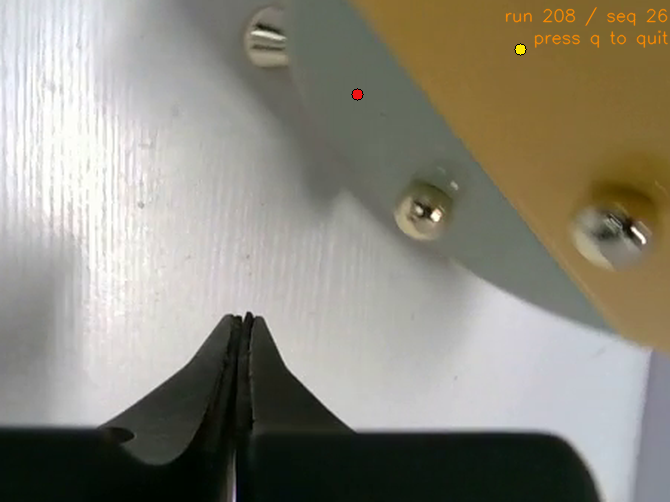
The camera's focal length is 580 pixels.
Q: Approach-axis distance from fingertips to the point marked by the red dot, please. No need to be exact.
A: 9 centimetres
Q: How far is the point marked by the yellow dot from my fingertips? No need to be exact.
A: 9 centimetres
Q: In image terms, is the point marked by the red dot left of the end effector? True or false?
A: false
